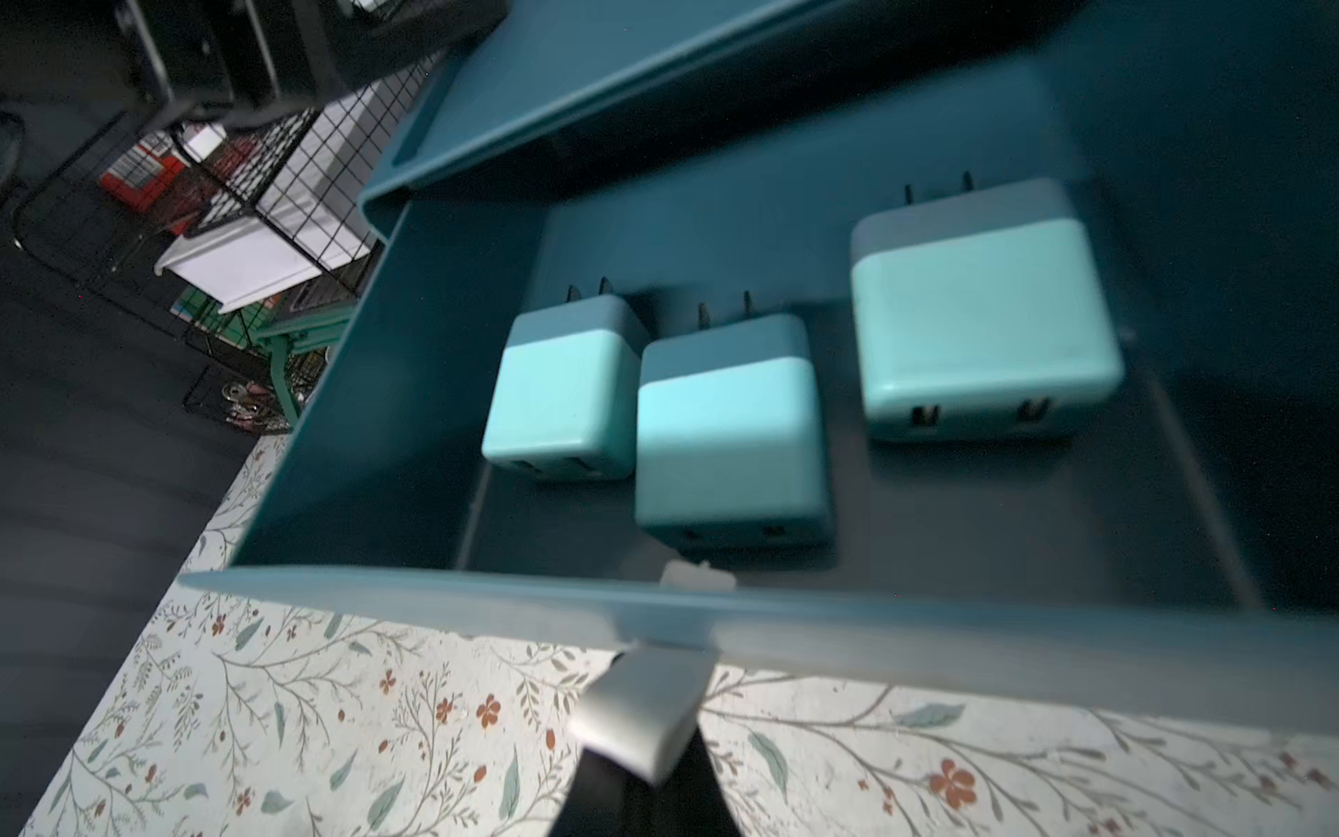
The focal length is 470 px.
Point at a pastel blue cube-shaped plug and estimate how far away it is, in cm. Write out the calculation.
Pixel: (987, 347)
Opposite edges: (958, 196), (1003, 437)
Apparent size = sqrt((1003 - 958)^2 + (437 - 196)^2) = 245 px
Actual size ≈ 4.8 cm
Depth = focal length * actual size / apparent size = 470 * 4.8 / 245 = 9.2 cm
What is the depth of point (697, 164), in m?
0.164
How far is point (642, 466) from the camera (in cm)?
10.7
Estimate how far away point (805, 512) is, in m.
0.092
